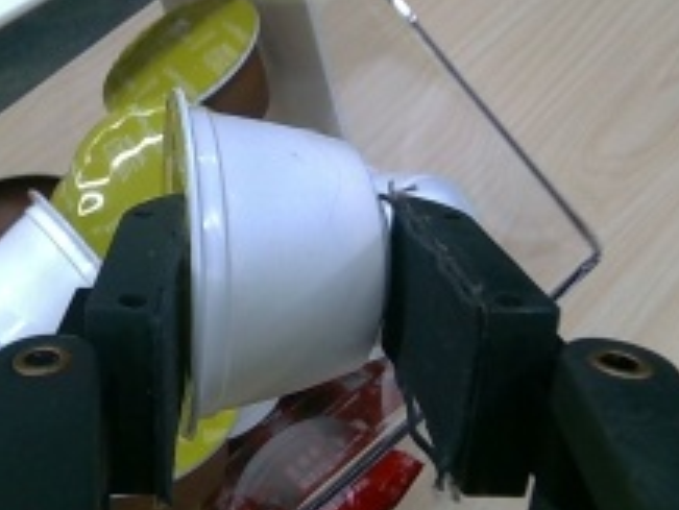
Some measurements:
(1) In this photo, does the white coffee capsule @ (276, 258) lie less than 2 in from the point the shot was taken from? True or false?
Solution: false
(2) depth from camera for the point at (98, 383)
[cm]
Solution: 6.4 cm
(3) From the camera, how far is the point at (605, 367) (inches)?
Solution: 2.9 in
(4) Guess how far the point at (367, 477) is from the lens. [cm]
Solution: 22.7 cm
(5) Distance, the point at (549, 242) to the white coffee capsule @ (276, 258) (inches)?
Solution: 3.4 in
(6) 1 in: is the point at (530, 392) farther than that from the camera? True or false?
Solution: true
